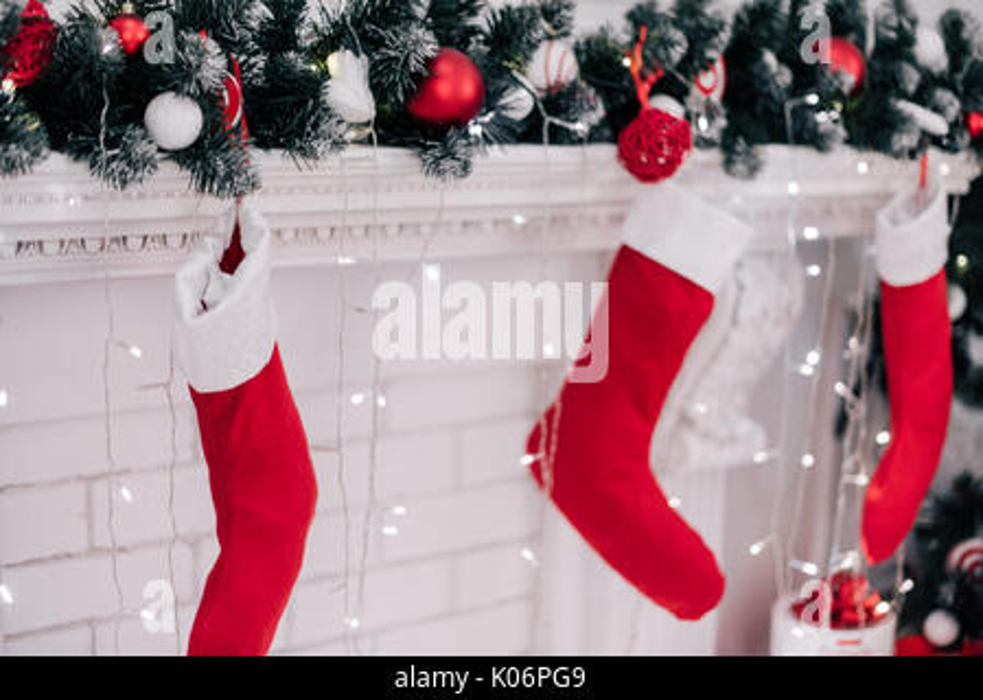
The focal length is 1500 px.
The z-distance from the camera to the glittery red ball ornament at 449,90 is 1.31m.
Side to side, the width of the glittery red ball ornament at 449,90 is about 0.07m.
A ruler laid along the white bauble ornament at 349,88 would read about 0.06m.
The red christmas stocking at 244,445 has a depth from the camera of 1.29m.
